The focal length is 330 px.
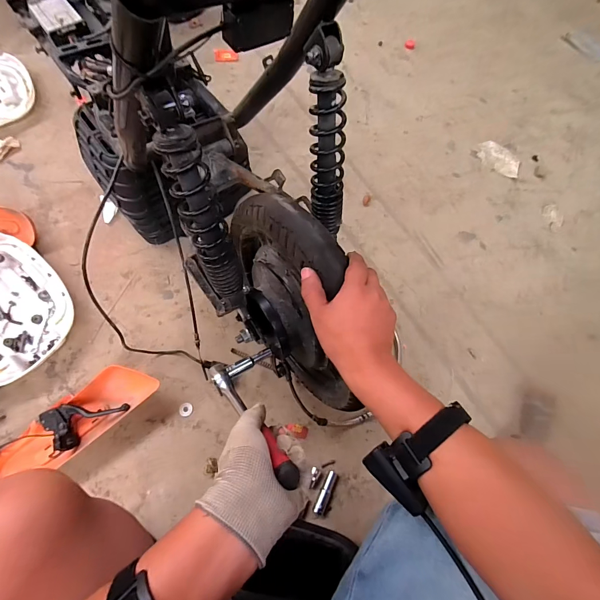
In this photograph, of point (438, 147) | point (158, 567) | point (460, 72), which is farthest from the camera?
point (460, 72)

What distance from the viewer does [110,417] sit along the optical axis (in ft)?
2.219

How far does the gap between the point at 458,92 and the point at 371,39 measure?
382 mm

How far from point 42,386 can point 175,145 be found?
681mm

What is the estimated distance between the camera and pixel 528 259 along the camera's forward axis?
906mm

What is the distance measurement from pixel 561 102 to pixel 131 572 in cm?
156.1

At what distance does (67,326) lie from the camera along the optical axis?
2.404 ft

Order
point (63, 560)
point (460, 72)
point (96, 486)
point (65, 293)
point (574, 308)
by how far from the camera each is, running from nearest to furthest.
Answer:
point (63, 560) < point (96, 486) < point (65, 293) < point (574, 308) < point (460, 72)

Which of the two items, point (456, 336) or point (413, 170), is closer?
point (456, 336)

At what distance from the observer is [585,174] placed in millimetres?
1017

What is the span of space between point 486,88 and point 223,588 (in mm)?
1431

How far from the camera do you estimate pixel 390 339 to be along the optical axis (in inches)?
14.39

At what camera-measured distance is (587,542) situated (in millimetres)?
230

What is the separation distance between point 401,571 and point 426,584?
0.085 feet

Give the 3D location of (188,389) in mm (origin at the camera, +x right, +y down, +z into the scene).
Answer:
(-245, 197, 719)

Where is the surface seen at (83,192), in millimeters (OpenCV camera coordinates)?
(-589, -293, 888)

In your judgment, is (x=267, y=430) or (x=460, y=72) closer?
(x=267, y=430)

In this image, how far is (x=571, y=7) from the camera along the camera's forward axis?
1332mm

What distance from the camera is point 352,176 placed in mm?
931

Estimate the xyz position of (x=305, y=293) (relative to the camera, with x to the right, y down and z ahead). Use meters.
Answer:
(0.006, -0.008, 0.375)

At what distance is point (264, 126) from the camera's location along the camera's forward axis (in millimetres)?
992

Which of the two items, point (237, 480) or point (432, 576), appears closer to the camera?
point (237, 480)

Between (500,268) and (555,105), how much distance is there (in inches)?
26.35
